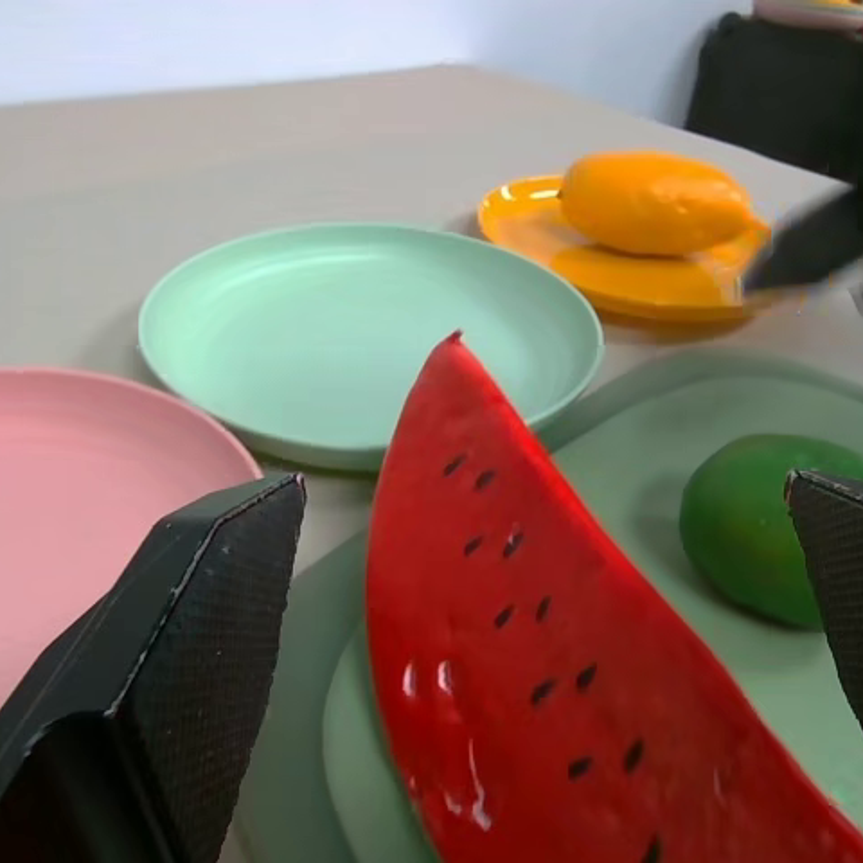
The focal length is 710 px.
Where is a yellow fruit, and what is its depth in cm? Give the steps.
Pixel: (655, 200)
Edge pixels: (560, 204), (748, 204)
Span in pixels = 748 - 560 = 188 px
Physical span ≈ 11.1 cm
Depth = focal length · physical span / span in pixels = 710 · 11.1 / 188 = 41.9 cm
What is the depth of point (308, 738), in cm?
16.7
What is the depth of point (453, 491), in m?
0.16
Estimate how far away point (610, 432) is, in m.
0.28
